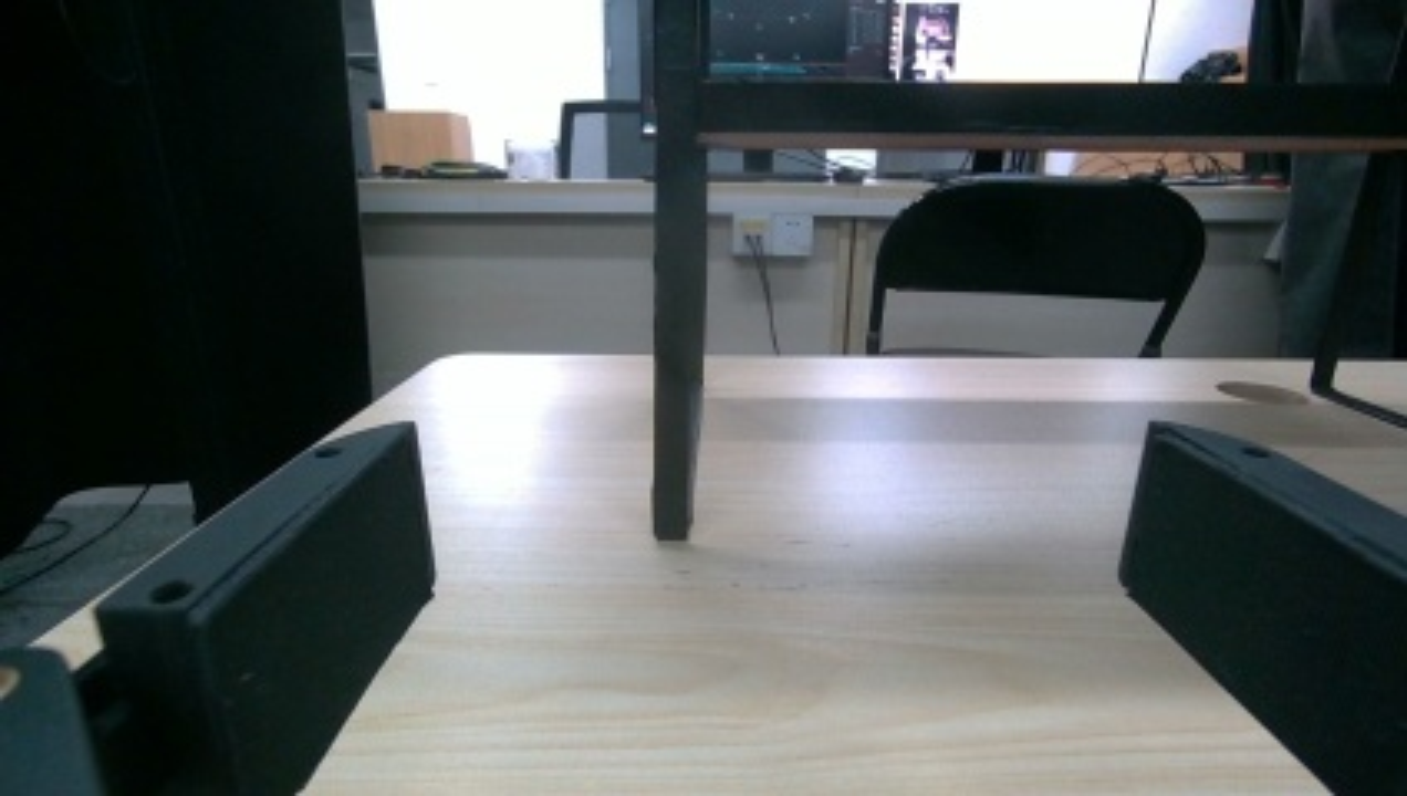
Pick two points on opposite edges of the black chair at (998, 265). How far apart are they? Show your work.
True size: about 42.2 cm
Endpoints: (878, 264), (1200, 268)
Size in pixels = sqrt((1200 - 878)^2 + (268 - 264)^2) = 322 px
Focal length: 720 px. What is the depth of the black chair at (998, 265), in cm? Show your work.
Distance from the camera = focal length * true size / size in pixels = 720 * 42.2 / 322 = 94.4 cm
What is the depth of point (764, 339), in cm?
146.4
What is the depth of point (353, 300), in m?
1.222
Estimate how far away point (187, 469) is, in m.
1.258
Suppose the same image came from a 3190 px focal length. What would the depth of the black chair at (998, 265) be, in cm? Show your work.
Distance from the camera = focal length * true size / size in pixels = 3190 * 42.2 / 322 = 418.1 cm
